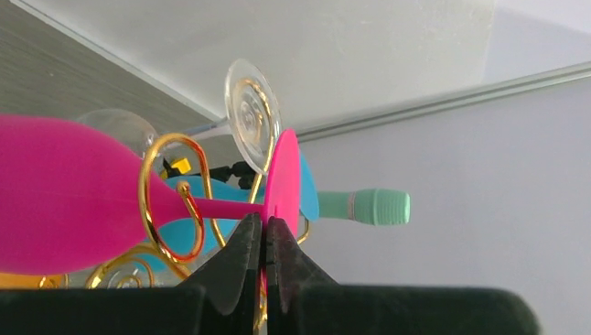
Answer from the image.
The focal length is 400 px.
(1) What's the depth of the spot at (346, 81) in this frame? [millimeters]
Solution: 852 millimeters
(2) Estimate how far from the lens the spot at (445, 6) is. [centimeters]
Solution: 64.5 centimeters
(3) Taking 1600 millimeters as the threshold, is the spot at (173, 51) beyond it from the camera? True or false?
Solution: false
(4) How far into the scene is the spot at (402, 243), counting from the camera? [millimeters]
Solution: 984 millimeters
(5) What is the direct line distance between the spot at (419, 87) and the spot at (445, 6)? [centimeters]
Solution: 29.6 centimeters
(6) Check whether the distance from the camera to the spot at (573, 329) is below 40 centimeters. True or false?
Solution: false
